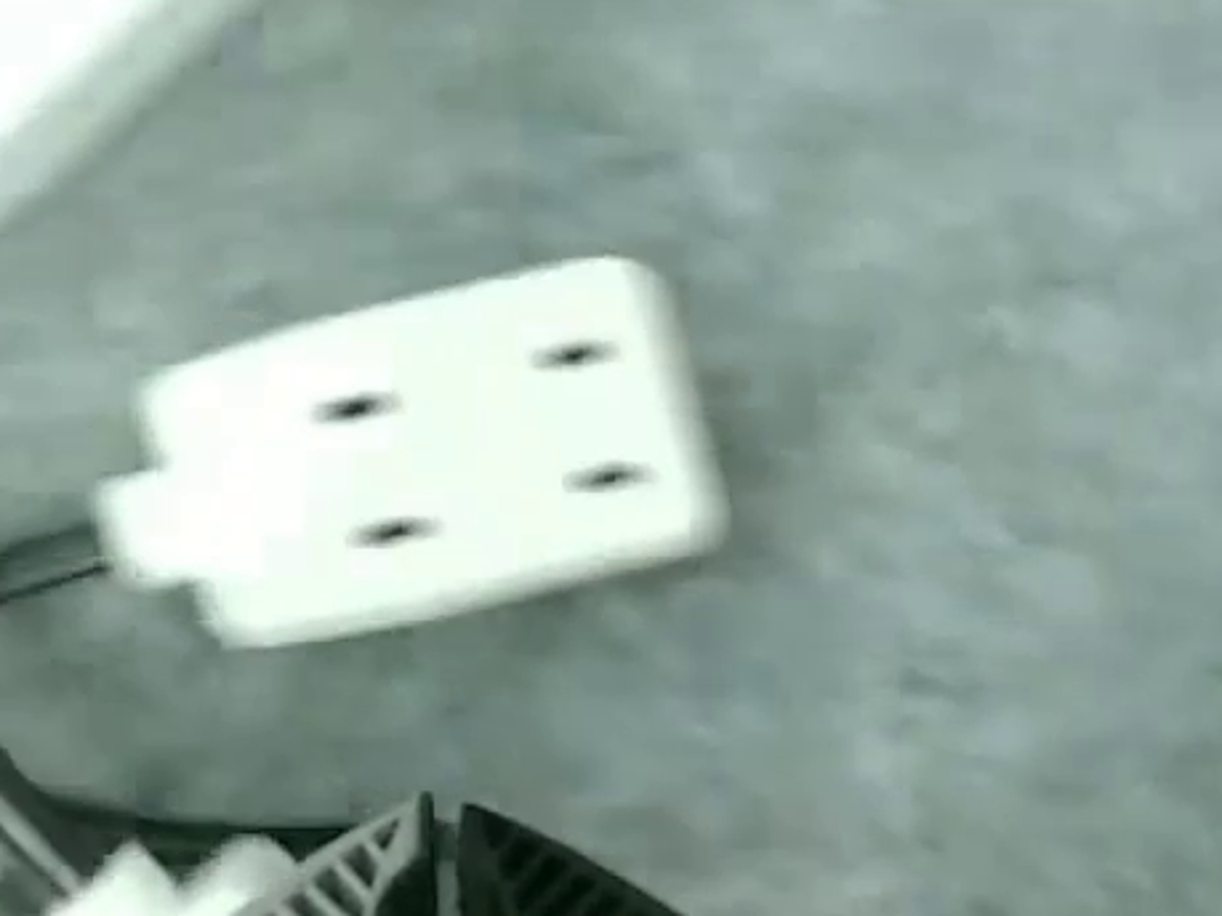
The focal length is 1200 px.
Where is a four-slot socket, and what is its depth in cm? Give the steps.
Pixel: (429, 448)
Opposite edges: (364, 309), (440, 620)
Span in pixels = √((440 - 364)² + (620 - 309)²) = 320 px
Real span ≈ 3.1 cm
Distance from the camera = focal length × real span / span in pixels = 1200 × 3.1 / 320 = 11.6 cm
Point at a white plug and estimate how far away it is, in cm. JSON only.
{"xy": [139, 914], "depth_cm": 12.5}
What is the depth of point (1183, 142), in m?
0.148
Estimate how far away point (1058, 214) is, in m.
0.146
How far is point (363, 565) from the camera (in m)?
0.115
